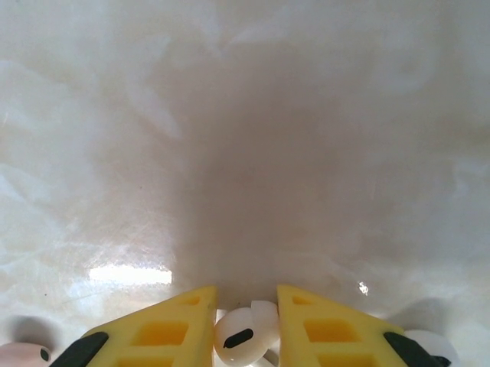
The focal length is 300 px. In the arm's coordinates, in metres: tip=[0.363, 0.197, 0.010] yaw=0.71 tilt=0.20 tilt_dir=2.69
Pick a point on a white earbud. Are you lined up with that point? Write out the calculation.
White earbud: at (243, 335)
Where the gripper would land: (247, 300)
Offset right in the picture ≈ 0.000 m
Offset up in the picture ≈ -0.006 m
Picture right, in the arm's axes = (cos(yaw), sin(yaw)) = (cos(0.71), sin(0.71)) = (0.758, 0.652)
Picture up, in the arm's axes = (-sin(yaw), cos(yaw)) = (-0.652, 0.758)
Move = offset right · picture right + offset up · picture up = 0.000 · (0.758, 0.652) + (-0.006) · (-0.652, 0.758) = (0.004, -0.005) m
Target = tip + move = (0.363, 0.197) + (0.004, -0.005) = (0.367, 0.192) m
Distance to move = √(0.004² + (-0.005)²) = 0.006 m
Lined up (within 0.02 m)? 0.006 < 0.02, so yes
